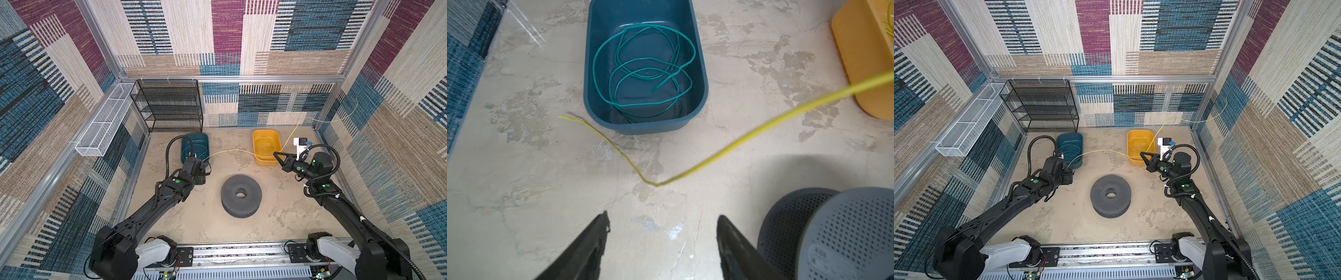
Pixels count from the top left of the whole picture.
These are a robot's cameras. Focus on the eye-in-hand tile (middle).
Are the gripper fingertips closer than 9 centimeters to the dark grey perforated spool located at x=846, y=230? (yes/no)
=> no
